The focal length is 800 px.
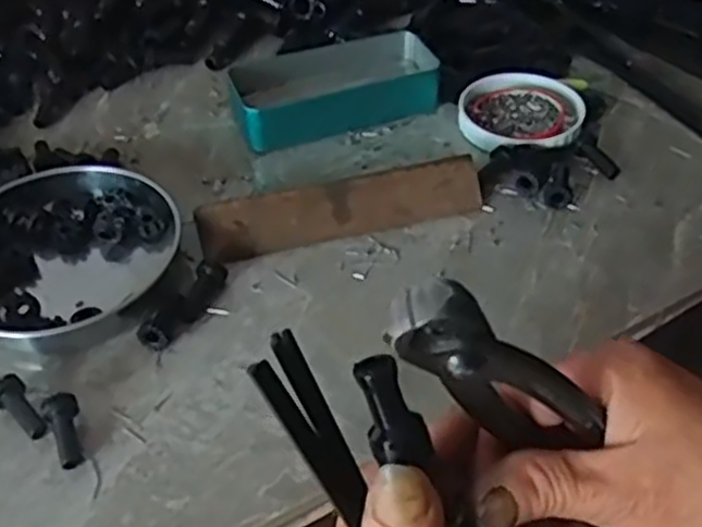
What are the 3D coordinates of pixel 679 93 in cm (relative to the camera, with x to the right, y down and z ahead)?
(25.5, -13.2, 62.5)

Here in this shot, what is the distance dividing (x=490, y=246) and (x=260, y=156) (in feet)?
0.616

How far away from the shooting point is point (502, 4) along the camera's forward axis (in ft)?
2.338

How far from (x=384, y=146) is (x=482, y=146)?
2.81 inches

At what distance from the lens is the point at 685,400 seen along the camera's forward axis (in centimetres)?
25.6

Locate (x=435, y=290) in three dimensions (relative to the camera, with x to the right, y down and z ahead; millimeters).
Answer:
(23, 7, 215)

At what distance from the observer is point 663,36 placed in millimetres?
691

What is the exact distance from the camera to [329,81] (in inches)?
25.16

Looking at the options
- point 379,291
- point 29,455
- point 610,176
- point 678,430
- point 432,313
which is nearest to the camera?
point 432,313

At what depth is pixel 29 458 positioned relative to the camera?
405 millimetres

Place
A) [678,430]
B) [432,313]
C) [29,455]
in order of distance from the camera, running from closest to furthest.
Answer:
[432,313], [678,430], [29,455]

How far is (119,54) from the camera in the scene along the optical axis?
0.672 metres

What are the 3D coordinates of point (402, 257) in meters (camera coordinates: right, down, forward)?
(0.032, -0.004, 0.504)

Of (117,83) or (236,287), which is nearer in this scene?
(236,287)

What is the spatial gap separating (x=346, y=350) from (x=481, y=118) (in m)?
0.239

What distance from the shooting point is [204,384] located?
43.5 centimetres

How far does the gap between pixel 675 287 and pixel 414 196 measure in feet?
0.555

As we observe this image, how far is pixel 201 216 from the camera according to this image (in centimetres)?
50.7

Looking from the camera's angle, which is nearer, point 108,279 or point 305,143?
point 108,279

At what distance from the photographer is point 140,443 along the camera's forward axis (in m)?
0.408

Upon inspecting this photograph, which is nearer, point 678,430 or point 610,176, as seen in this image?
point 678,430

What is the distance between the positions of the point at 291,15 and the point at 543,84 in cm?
23.4

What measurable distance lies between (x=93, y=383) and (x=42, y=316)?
0.060m
